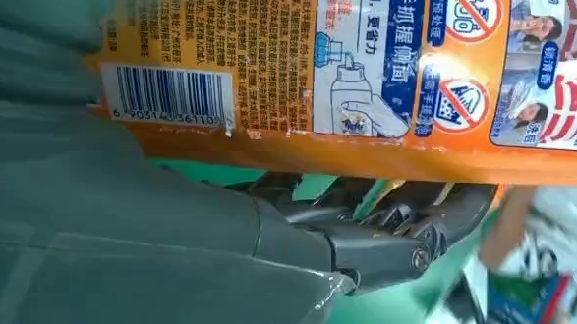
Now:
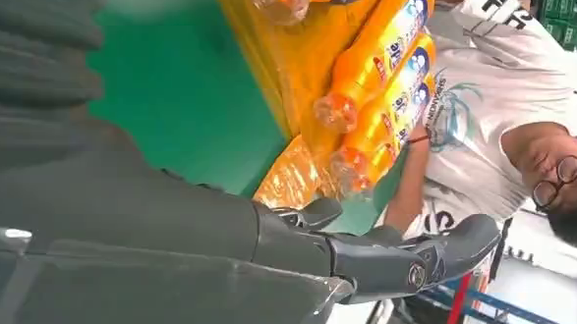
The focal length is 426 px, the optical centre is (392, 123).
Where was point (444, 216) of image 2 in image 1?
[547, 254]
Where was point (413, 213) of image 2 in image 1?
[511, 245]
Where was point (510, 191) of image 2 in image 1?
out of view
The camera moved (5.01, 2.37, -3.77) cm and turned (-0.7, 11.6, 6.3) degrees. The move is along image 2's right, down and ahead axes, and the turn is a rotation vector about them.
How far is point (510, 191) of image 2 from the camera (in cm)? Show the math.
Match in image 1: out of view, so can't triangulate
Depth ~ 98.1 cm
